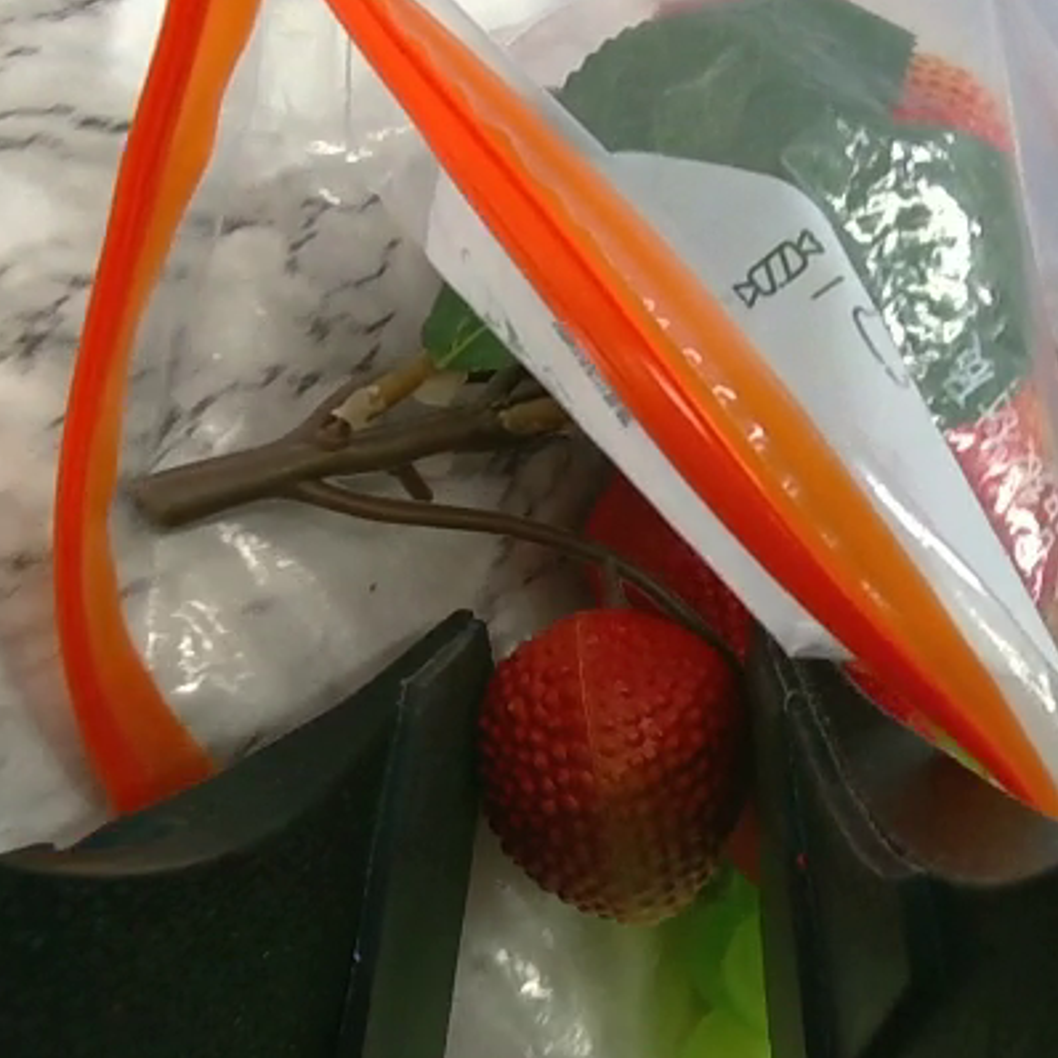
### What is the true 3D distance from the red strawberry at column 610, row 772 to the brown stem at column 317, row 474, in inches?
2.2 in

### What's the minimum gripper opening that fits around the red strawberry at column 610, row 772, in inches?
1.3 in

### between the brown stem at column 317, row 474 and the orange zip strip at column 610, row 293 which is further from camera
the brown stem

